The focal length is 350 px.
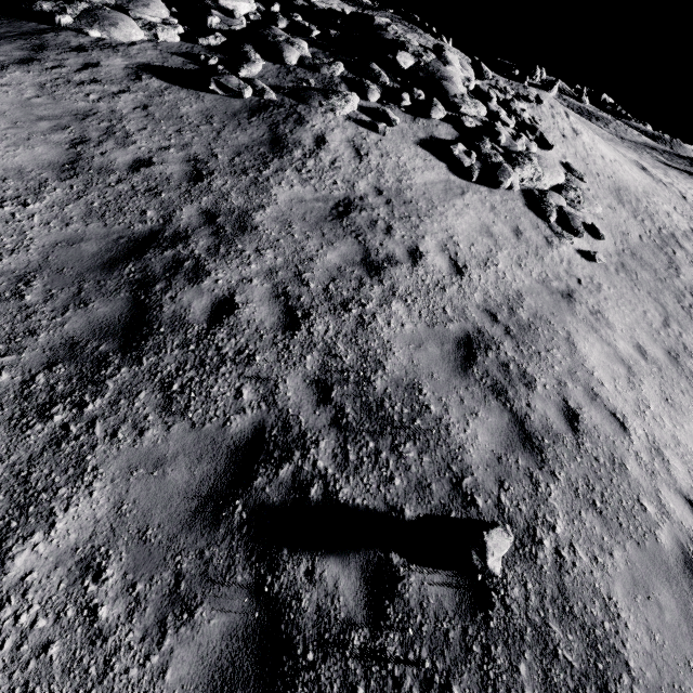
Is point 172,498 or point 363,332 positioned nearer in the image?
point 172,498

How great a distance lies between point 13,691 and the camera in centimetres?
255

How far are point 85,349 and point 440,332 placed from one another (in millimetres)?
5356

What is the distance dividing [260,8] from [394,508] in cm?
1668

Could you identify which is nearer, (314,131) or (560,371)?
(560,371)

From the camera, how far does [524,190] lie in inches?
435

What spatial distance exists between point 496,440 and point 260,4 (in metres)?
16.7

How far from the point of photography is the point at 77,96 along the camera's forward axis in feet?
25.1

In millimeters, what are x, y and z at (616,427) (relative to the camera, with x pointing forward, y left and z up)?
(5832, -4547, -1358)

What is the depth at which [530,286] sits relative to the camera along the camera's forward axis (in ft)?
27.2

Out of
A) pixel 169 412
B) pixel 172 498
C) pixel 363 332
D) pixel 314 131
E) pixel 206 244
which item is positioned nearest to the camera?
pixel 172 498

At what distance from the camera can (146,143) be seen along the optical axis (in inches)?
290

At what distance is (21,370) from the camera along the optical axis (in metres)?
4.10

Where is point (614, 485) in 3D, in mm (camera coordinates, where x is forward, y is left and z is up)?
(5000, -3867, -2008)

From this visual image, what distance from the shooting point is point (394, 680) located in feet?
10.3

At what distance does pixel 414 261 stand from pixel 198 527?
5927 mm

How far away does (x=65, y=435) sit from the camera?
3771mm

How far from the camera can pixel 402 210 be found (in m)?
8.31

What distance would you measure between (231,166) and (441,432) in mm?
6973

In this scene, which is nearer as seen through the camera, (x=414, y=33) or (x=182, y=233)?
(x=182, y=233)

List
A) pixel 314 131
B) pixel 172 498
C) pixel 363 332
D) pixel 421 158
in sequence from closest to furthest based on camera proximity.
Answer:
pixel 172 498 < pixel 363 332 < pixel 314 131 < pixel 421 158

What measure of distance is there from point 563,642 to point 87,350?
6377mm

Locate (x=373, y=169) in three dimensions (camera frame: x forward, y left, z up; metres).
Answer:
(8.99, -0.69, 4.59)
